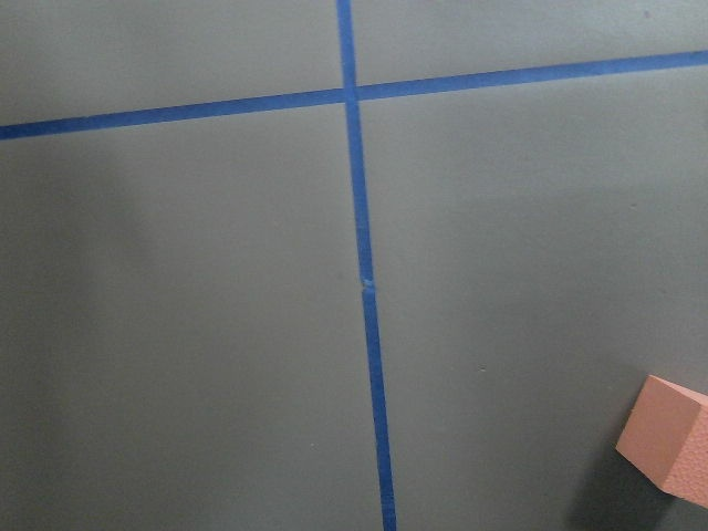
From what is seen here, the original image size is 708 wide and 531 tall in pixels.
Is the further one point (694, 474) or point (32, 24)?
point (32, 24)

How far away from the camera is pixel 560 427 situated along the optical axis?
0.372 metres

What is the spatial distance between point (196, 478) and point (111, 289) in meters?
0.155

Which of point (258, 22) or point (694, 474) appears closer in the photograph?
point (694, 474)

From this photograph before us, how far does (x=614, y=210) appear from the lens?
359 mm

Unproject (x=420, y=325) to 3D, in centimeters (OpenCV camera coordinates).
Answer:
(4.8, 4.1, 37.1)

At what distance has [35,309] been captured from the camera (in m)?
0.380

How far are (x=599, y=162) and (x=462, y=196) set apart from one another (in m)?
0.096

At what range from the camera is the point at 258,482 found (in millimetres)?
384

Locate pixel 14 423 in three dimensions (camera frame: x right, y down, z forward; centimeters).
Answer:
(-25.7, 11.7, 38.8)

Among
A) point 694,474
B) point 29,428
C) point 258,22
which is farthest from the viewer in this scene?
point 29,428

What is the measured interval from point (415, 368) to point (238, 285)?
0.142 meters

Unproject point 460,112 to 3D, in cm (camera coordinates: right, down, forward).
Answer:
(7.4, -10.9, 35.8)

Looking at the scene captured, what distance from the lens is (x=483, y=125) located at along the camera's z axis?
35.8 centimetres

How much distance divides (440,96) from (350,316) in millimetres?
167

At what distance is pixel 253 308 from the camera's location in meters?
0.374

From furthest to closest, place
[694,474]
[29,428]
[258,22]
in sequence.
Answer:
[29,428], [258,22], [694,474]

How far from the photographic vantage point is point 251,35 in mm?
359

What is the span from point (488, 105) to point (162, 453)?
0.347 meters

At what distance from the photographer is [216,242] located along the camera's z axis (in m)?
0.371

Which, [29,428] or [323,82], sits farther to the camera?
[29,428]

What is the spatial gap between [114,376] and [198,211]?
0.455 ft

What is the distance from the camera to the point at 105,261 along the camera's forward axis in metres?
0.376
